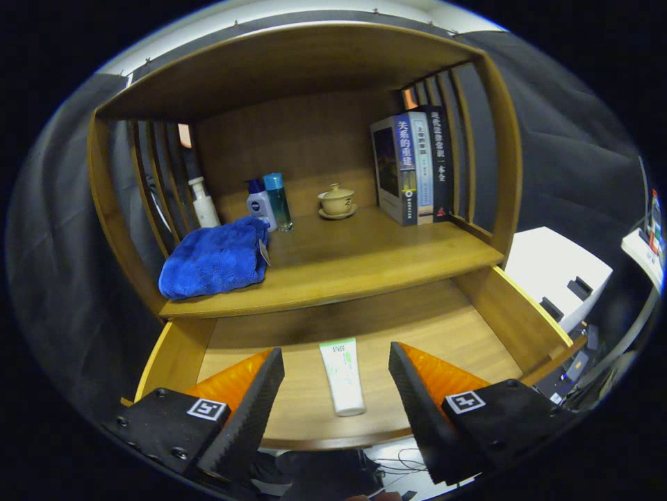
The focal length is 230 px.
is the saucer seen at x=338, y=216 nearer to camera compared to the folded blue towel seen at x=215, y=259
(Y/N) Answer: N
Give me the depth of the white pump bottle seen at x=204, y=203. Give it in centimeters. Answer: 45.7 cm
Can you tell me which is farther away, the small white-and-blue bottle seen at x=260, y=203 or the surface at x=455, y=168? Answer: the small white-and-blue bottle seen at x=260, y=203
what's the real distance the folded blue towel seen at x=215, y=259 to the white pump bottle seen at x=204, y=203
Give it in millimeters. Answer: 243 mm
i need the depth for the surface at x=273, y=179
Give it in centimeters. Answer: 46.9 cm
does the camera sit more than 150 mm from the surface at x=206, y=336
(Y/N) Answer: Y
